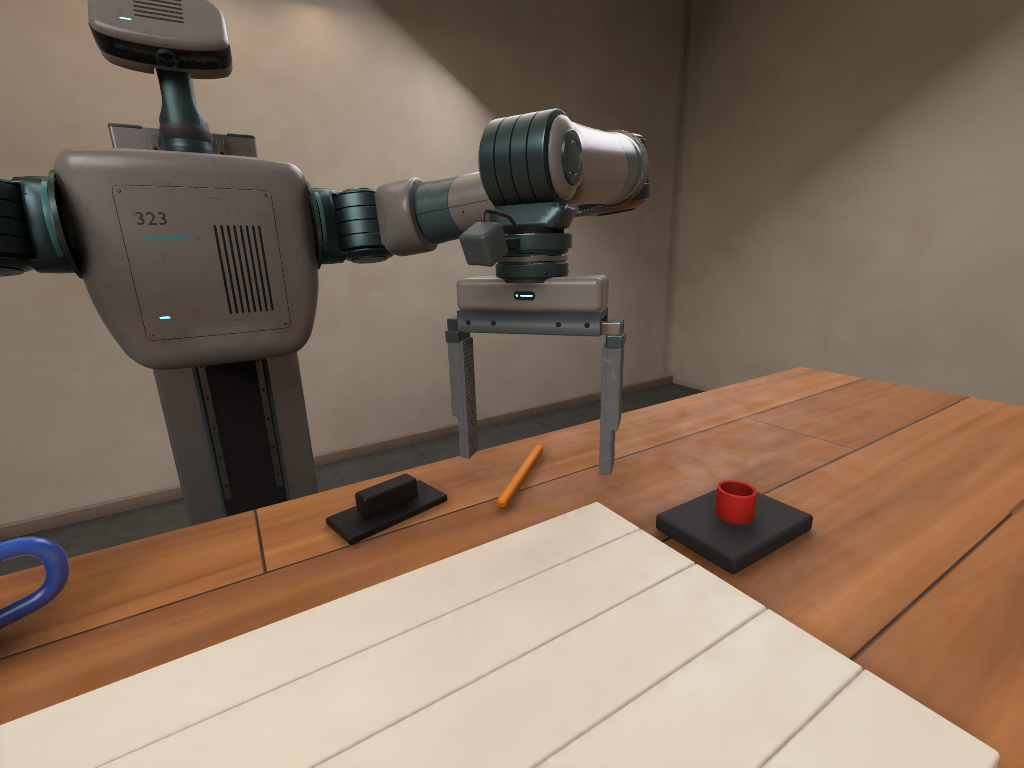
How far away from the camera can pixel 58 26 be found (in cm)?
171.6

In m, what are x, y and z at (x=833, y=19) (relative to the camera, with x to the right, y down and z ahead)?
(1.696, -1.923, 2.492)

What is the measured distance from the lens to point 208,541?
0.379m

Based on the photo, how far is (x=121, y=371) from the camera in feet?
6.633

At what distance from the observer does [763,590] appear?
307 millimetres

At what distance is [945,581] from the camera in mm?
311

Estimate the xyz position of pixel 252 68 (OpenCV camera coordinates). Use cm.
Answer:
(-111.8, -135.9, 203.5)

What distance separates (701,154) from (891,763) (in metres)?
3.716

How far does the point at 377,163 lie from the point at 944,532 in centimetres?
256.4

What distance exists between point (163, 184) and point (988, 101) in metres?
3.074

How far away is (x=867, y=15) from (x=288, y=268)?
3.160 m

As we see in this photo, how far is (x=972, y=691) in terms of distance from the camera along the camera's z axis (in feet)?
0.769

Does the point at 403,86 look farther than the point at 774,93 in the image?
No

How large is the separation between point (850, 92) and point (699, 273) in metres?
1.268

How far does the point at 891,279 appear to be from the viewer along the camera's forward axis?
2461mm

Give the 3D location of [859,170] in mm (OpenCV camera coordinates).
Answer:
(1841, -1131, 2503)

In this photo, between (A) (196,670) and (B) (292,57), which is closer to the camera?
(A) (196,670)

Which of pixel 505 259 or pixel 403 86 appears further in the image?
pixel 403 86

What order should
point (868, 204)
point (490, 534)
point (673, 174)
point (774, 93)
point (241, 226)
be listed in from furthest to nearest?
1. point (673, 174)
2. point (774, 93)
3. point (868, 204)
4. point (241, 226)
5. point (490, 534)

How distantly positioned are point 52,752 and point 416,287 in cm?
253.1

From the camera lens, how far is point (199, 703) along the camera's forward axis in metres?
0.228

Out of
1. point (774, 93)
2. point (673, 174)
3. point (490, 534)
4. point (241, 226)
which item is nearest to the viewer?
point (490, 534)

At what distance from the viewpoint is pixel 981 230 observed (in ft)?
7.037
